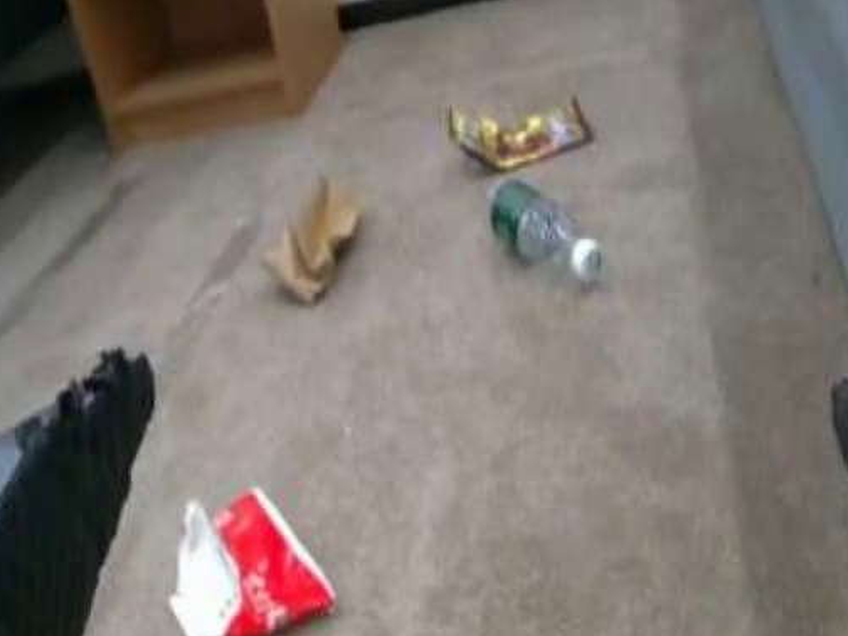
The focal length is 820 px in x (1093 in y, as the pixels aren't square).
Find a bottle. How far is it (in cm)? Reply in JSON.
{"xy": [534, 224], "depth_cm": 91.4}
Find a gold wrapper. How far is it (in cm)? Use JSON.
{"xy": [551, 132], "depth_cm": 115.9}
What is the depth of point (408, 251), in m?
1.04
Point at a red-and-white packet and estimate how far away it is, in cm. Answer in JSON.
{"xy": [248, 577], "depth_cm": 67.5}
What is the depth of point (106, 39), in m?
1.58
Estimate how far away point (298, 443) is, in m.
0.81
